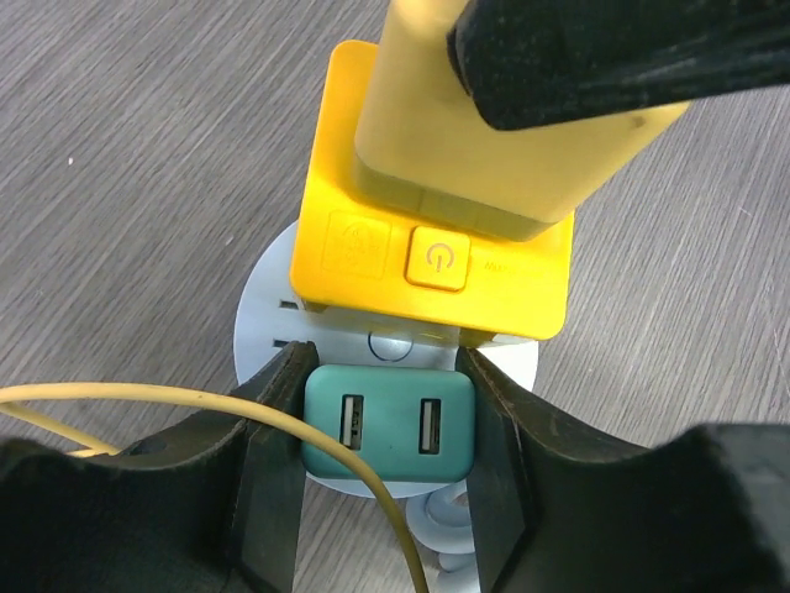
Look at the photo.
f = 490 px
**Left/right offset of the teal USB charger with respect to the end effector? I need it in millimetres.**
Right 5 millimetres.

